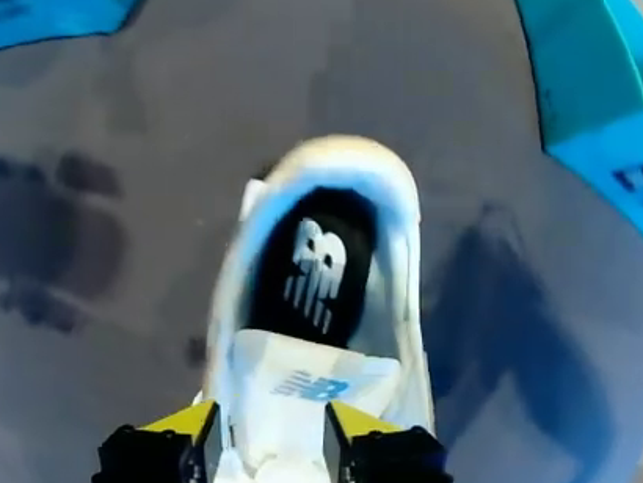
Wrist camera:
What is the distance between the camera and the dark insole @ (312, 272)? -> approx. 17.7 centimeters
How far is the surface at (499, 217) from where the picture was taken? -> approx. 25.4 centimeters
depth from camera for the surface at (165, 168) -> approx. 20.6 centimeters
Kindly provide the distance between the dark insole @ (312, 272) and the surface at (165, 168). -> approx. 12.6 centimeters
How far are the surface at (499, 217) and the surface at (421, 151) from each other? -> approx. 8.9 centimeters
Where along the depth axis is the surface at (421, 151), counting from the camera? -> approx. 24.3 centimeters
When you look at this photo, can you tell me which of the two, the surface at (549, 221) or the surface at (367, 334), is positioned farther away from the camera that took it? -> the surface at (549, 221)
